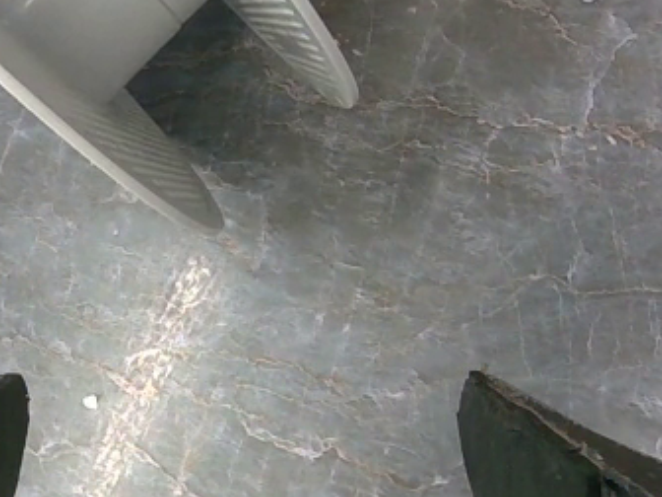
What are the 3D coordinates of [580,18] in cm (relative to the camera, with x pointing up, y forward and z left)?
(9.1, 32.6, -9.9)

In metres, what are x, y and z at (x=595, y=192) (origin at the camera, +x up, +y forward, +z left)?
(0.021, 0.317, -0.103)

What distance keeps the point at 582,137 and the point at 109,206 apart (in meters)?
0.20

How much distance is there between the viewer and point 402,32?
337 mm

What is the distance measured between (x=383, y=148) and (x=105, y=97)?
0.12 m

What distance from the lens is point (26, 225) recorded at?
356 mm

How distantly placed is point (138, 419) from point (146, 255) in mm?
74

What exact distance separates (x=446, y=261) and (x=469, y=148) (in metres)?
0.05

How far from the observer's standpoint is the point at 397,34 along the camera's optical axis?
1.107 feet

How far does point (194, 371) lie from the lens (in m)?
0.33

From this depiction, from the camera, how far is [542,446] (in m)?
0.11

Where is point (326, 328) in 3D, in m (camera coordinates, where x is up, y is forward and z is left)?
(-0.034, 0.327, 0.002)

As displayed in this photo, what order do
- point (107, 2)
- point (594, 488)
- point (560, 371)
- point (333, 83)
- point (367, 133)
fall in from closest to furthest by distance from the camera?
1. point (594, 488)
2. point (107, 2)
3. point (333, 83)
4. point (560, 371)
5. point (367, 133)

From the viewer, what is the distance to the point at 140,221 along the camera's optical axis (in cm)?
34.6

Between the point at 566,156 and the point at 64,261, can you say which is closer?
the point at 566,156

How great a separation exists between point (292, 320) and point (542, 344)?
0.10 m

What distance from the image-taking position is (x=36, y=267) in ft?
1.15

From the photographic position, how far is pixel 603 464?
10.1 centimetres

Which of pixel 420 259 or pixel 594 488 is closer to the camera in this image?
pixel 594 488

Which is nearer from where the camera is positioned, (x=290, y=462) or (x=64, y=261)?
(x=290, y=462)

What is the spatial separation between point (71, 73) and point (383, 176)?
5.60 inches

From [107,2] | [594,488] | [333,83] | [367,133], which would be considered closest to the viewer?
[594,488]

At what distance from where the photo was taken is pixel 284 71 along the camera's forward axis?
34.4cm
